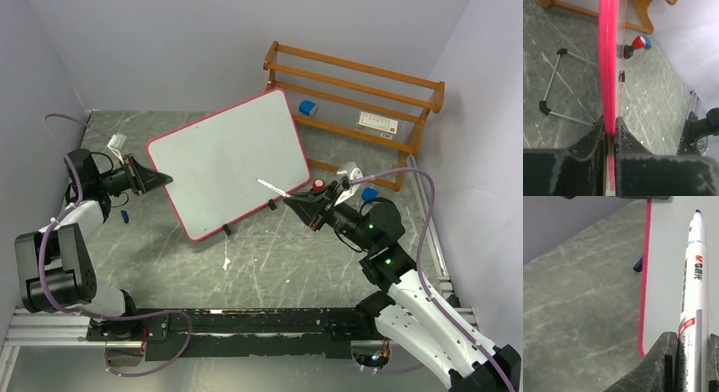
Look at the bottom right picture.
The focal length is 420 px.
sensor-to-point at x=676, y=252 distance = 44.8 cm.
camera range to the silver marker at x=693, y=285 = 15.6 cm.
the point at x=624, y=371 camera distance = 53.6 cm.
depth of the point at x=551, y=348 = 62.5 cm.
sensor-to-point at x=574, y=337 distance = 62.2 cm.
